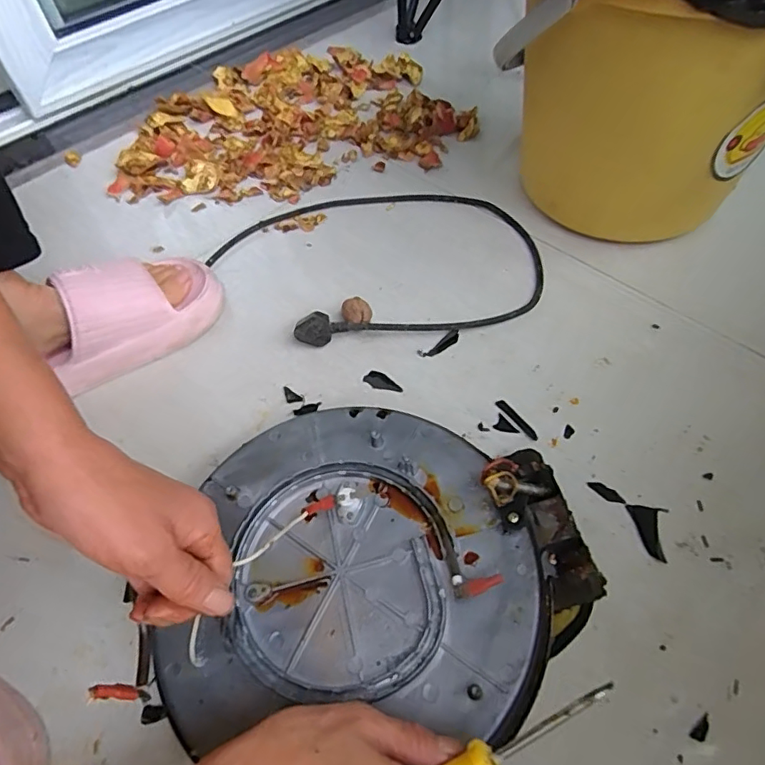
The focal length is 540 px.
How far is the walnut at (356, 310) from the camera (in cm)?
54.8
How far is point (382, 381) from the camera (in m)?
0.506
